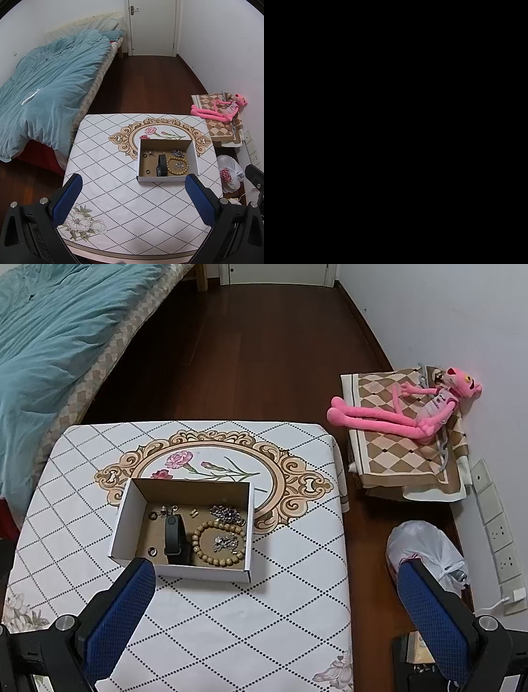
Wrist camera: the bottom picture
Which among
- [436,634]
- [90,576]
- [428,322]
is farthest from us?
[428,322]

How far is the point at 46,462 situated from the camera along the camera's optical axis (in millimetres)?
525

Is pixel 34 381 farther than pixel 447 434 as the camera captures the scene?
No

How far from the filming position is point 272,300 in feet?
5.99

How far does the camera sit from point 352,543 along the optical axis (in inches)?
34.35

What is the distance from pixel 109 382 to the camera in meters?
1.31

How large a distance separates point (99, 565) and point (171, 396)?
1.01 metres

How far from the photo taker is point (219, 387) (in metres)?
1.27

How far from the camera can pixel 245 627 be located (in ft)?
1.14

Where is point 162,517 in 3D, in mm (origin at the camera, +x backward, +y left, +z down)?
(-430, 158, 61)

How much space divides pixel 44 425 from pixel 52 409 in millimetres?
57

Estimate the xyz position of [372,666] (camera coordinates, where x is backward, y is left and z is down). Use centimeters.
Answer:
(-66.3, -30.4, 54.0)

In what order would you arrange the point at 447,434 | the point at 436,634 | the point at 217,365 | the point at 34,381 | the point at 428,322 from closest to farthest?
the point at 436,634 < the point at 34,381 < the point at 447,434 < the point at 428,322 < the point at 217,365

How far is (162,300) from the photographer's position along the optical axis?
1053mm

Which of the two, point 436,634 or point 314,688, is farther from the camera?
point 314,688

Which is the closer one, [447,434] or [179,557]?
[179,557]

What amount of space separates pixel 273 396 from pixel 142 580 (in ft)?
3.98

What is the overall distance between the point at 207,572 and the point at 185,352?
1.41m

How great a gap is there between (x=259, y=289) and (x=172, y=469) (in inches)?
82.57

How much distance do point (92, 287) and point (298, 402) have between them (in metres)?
1.00

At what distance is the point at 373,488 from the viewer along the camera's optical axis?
0.83 meters

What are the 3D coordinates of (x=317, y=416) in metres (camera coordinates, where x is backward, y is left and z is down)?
(-1.182, -0.224, -0.256)

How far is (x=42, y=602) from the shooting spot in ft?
1.11
